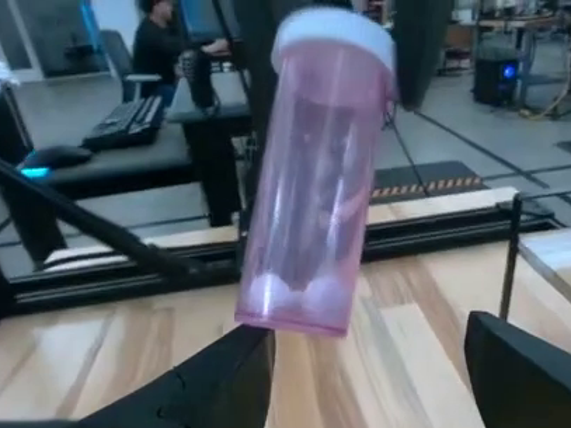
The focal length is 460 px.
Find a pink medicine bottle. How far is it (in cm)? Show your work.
Position in the image: (312, 184)
Edge pixels: (263, 163), (374, 178)
Apparent size = √((374 - 263)² + (178 - 163)²) = 112 px
Physical size ≈ 2.2 cm
Distance from the camera = focal length × physical size / apparent size = 460 × 2.2 / 112 = 9.0 cm
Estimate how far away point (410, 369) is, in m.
0.426
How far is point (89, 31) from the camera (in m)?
4.223
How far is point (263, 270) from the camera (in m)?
0.087
